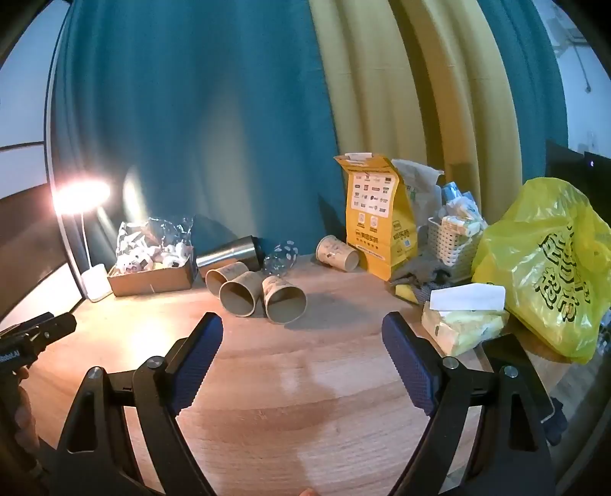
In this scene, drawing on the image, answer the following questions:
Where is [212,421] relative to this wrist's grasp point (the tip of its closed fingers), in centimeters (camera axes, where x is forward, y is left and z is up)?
(8.7, 11.0, -17.4)

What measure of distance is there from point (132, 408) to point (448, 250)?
0.599m

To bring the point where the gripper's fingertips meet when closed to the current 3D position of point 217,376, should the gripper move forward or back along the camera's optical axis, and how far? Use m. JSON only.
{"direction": "forward", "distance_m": 0.158}

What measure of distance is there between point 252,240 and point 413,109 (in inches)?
21.91

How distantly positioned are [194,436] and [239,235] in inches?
20.19

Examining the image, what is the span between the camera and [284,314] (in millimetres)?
415

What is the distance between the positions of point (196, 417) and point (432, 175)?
58.6 centimetres

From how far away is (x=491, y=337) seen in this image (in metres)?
0.248

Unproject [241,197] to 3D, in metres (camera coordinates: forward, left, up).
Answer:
(0.584, 0.154, 0.136)

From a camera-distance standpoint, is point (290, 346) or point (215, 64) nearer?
point (290, 346)

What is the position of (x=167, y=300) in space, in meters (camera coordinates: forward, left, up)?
(0.483, 0.319, -0.119)

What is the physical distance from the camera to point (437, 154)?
56.8 centimetres

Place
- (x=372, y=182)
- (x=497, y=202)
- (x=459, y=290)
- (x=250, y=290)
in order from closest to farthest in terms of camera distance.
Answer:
(x=459, y=290), (x=250, y=290), (x=372, y=182), (x=497, y=202)

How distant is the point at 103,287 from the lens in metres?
0.505

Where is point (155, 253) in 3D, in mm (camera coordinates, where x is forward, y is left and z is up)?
(526, 378, -8)

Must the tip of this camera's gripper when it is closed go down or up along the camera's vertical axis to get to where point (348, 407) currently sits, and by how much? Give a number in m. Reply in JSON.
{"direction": "down", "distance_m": 0.150}

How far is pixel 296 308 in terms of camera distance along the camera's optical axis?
0.417 metres

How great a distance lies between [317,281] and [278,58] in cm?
56.0

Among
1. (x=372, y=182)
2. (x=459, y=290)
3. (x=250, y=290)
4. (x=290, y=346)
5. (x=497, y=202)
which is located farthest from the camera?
(x=497, y=202)

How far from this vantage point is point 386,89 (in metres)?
0.471

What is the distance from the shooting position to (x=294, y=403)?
9.58 inches

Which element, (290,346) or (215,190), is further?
(215,190)

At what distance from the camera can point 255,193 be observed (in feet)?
1.908

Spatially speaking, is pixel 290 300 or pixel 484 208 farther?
pixel 484 208

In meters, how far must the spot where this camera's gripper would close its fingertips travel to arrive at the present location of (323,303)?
0.315

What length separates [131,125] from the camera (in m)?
0.432

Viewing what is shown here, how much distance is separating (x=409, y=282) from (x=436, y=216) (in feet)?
0.550
